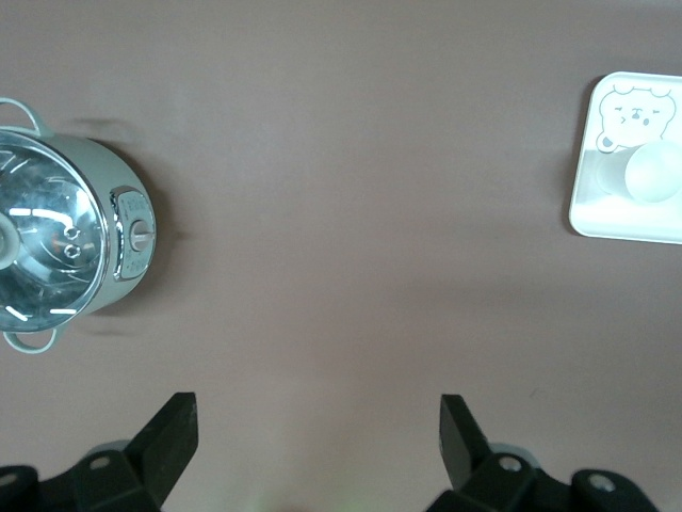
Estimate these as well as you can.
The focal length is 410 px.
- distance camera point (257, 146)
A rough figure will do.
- 587 millimeters
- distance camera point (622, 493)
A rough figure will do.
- 92 millimeters
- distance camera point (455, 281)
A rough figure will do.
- 616 millimeters
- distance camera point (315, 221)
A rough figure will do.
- 605 millimeters
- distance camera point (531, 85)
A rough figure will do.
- 561 millimeters
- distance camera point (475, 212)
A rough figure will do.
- 596 millimeters
